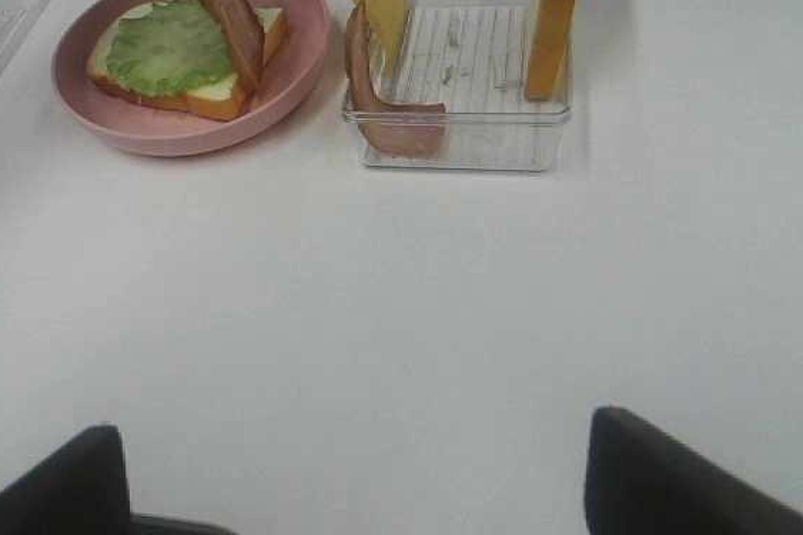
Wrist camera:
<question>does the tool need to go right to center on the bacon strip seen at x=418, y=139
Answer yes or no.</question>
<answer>yes</answer>
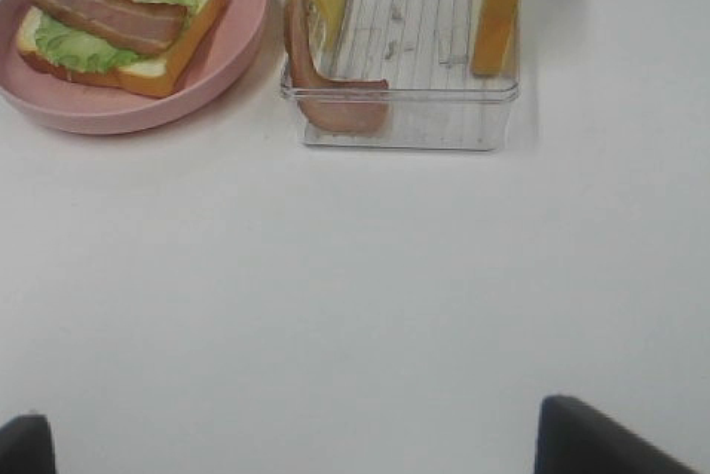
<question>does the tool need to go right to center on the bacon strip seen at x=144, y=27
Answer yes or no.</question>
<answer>no</answer>
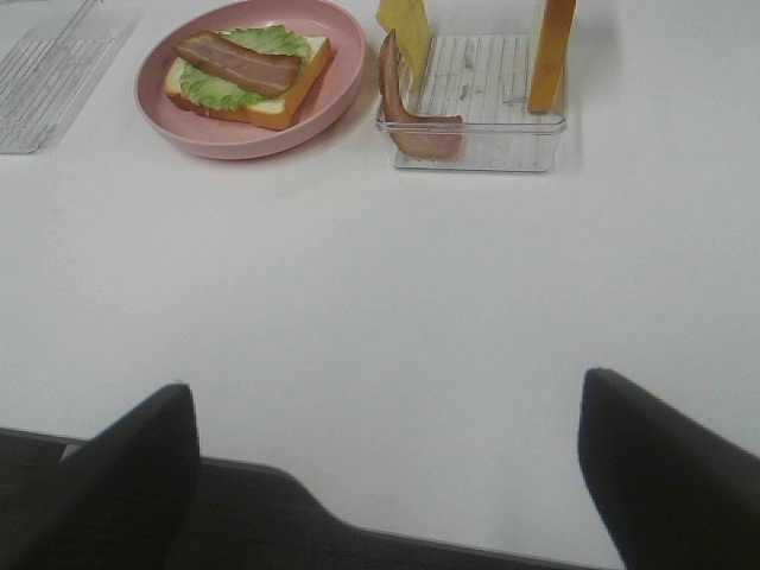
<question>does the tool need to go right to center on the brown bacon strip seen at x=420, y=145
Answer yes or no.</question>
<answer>yes</answer>
